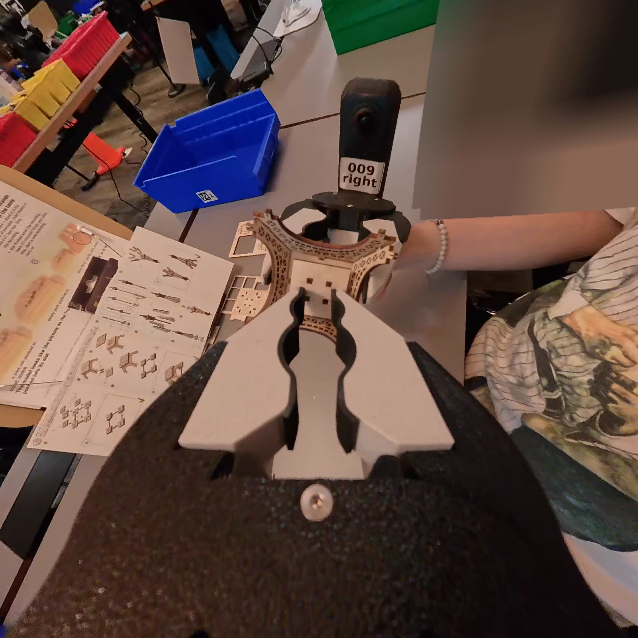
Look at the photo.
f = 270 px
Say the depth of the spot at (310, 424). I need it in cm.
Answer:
35.3
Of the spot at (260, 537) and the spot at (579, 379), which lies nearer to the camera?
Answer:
spot at (260, 537)
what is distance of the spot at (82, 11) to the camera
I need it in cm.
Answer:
351.2
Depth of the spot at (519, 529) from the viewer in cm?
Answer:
5.0
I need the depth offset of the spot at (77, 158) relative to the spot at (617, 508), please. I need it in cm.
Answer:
311.6
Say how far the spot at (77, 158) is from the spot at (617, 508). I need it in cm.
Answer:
494.8
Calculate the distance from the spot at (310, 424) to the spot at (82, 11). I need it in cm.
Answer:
607.9
